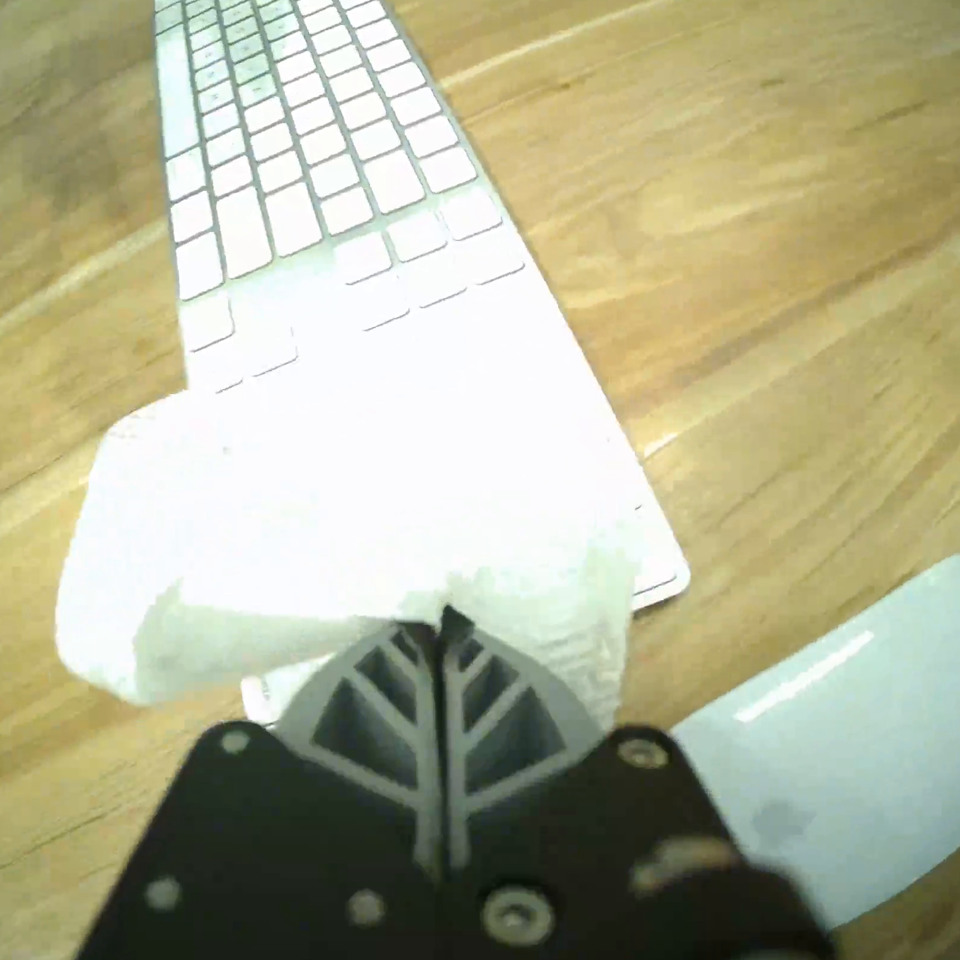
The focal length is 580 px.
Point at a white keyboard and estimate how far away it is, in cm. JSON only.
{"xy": [339, 214], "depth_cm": 19.4}
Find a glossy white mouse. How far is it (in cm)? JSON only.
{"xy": [866, 754], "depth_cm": 10.8}
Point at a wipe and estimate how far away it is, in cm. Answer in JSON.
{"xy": [270, 519], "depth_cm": 14.1}
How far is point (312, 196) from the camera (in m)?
0.201
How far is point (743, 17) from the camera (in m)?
0.218
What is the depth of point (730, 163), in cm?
18.8
